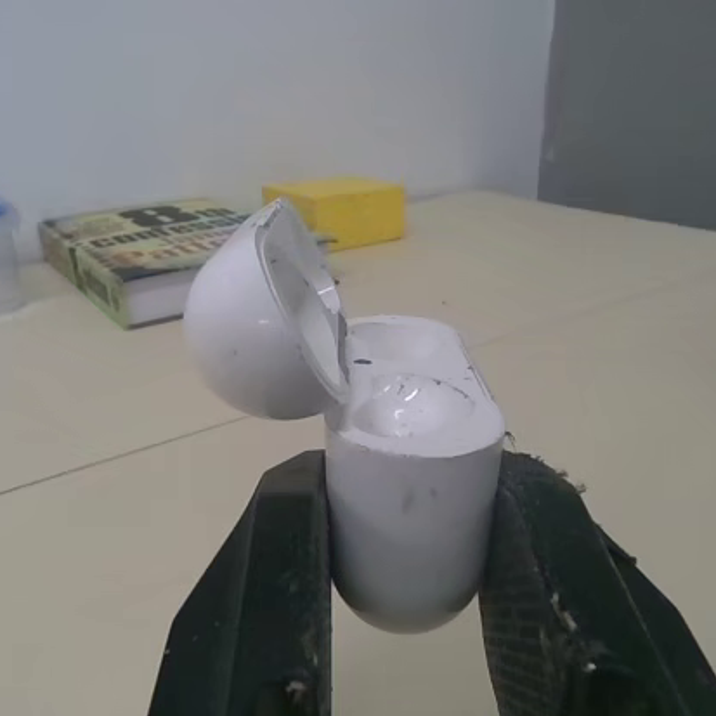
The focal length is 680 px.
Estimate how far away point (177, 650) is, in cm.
6.3
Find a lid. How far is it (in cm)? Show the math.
Pixel: (262, 316)
Edge pixels: (229, 240), (306, 416)
Span in pixels = √((306 − 229)² + (416 − 240)²) = 192 px
Real span ≈ 2.1 cm
Depth = focal length × real span / span in pixels = 680 × 2.1 / 192 = 7.4 cm
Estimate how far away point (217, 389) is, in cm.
7.4
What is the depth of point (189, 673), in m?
0.061
